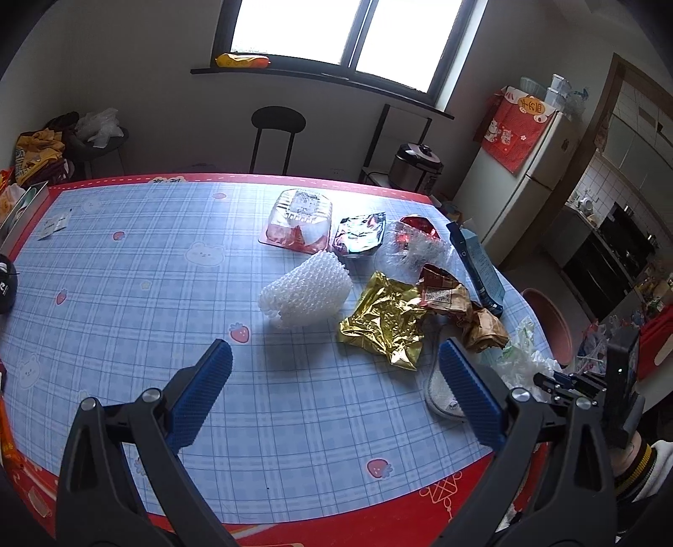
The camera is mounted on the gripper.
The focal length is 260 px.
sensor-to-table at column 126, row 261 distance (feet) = 1
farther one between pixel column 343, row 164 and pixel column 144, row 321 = pixel column 343, row 164
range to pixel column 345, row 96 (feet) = 4
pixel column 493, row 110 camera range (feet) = 4
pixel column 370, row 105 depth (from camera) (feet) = 4
